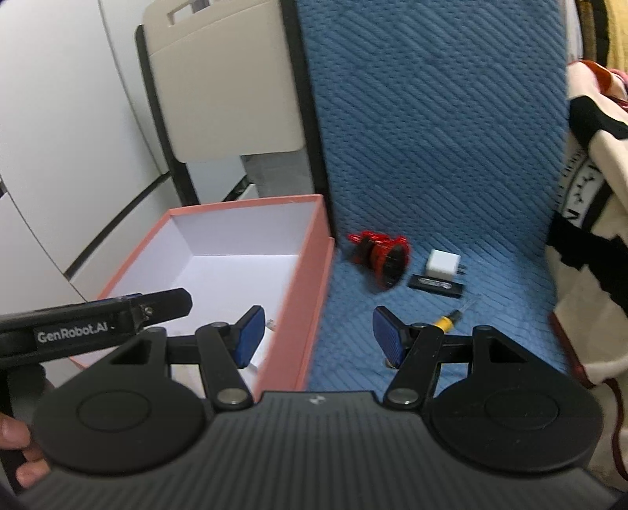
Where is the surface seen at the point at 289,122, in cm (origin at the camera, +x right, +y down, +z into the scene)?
(-4.2, -17.4, 40.2)

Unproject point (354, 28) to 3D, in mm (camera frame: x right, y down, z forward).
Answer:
(45, -266, 290)

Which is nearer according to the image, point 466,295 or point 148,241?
point 466,295

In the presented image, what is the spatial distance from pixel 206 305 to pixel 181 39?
1.519 feet

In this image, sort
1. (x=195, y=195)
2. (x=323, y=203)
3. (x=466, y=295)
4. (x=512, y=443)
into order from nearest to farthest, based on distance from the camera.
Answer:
(x=512, y=443), (x=466, y=295), (x=323, y=203), (x=195, y=195)

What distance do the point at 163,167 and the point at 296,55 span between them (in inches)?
19.89

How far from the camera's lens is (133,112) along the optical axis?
54.1 cm

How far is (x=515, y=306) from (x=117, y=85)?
2.870ft

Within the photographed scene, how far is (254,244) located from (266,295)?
0.11 metres

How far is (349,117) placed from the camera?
360 mm

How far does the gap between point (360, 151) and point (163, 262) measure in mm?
403

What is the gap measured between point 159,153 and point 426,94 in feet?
2.09

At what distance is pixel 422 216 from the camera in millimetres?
421

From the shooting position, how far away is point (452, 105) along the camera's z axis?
0.31m

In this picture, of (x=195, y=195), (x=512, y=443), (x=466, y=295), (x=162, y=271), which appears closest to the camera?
(x=512, y=443)

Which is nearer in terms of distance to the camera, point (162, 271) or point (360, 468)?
point (360, 468)

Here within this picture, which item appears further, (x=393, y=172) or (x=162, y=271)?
(x=162, y=271)

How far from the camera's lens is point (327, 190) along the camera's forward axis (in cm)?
43.8

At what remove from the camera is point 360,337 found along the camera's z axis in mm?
362

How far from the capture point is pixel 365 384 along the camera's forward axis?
1.012ft

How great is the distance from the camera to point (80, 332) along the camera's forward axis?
3.29 inches

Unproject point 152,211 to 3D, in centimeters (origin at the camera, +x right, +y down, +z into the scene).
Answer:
(-41.9, -7.5, 65.0)

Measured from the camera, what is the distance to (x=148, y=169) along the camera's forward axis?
0.62 m
